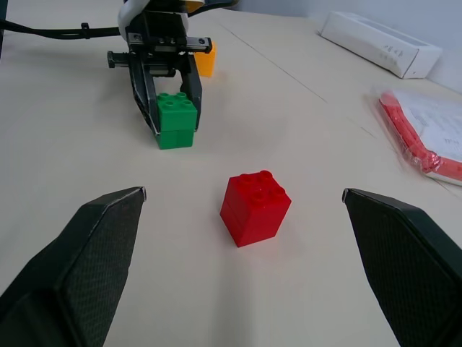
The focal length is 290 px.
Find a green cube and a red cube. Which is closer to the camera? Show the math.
Green cube: at (177, 110), depth: about 23.0 cm
Red cube: at (257, 202), depth: about 17.2 cm
Compare the depths: 17.2 < 23.0
Closer: red cube
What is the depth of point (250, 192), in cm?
17.9
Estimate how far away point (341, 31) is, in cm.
70.3
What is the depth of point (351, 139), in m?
0.336
